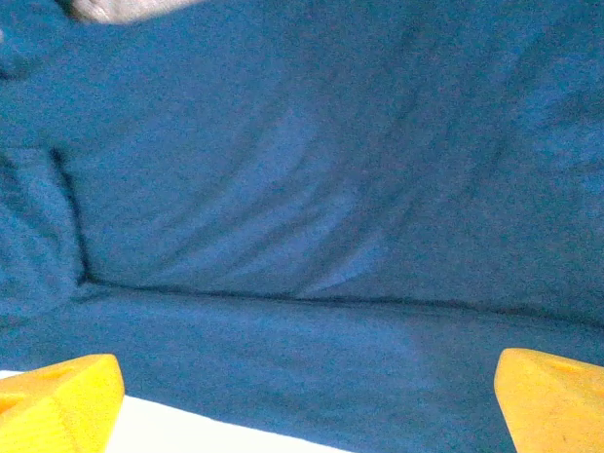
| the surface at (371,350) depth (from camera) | 24 cm. |
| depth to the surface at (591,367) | 8 cm. |
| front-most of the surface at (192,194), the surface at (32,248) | The surface at (192,194). |
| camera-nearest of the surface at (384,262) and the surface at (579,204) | The surface at (579,204). |
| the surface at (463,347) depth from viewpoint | 22 cm. |
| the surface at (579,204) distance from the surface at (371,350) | 14 cm. |
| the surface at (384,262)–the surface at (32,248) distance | 32 cm. |
